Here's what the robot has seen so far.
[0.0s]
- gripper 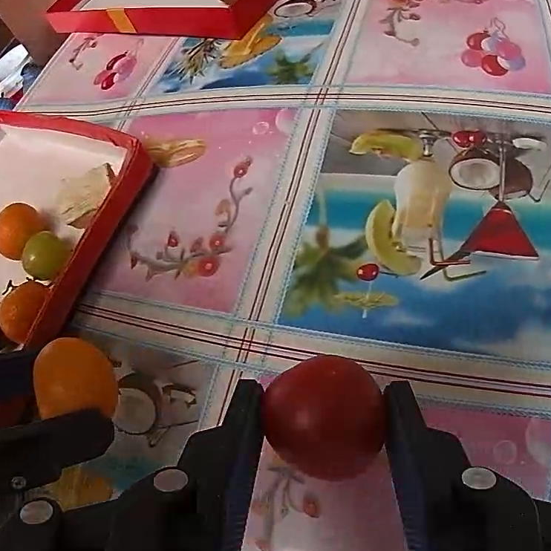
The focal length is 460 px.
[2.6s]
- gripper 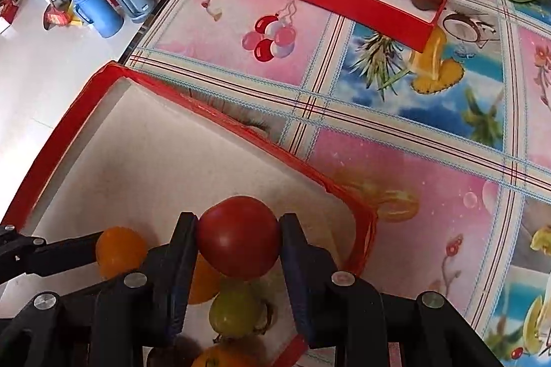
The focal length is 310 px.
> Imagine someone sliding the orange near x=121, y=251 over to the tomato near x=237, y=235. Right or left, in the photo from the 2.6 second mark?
Right.
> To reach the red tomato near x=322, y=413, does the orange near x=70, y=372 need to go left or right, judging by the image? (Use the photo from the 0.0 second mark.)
Right.
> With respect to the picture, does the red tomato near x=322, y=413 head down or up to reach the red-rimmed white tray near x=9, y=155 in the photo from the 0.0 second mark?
Up.
